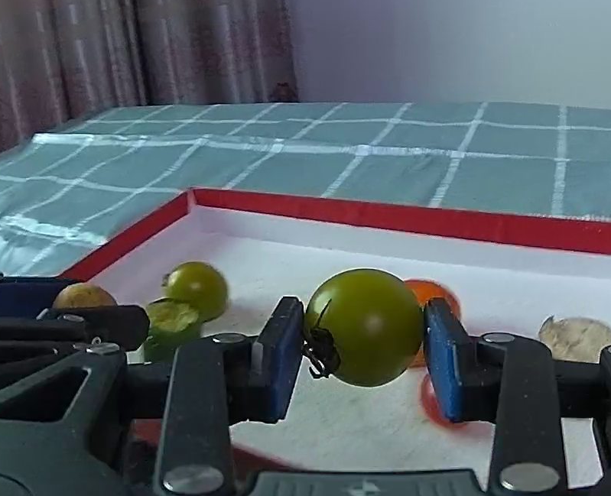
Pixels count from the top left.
Measured from the camera, the green tomato at (367, 327) is 5.3in away.
The distance from the camera to the surface at (105, 218) is 18.4in.
Checking the surface at (298, 212) against the surface at (323, 31), the one with less depth is the surface at (298, 212).
The picture puts the surface at (453, 169) at a depth of 18.6in.
The surface at (399, 351) lies at roughly 5.3in from the camera.
The surface at (270, 43) and the surface at (139, 66) differ in depth, and the closer of them is the surface at (139, 66).
Going straight from the green tomato at (367, 327) to the surface at (139, 66) covers 44.9in.
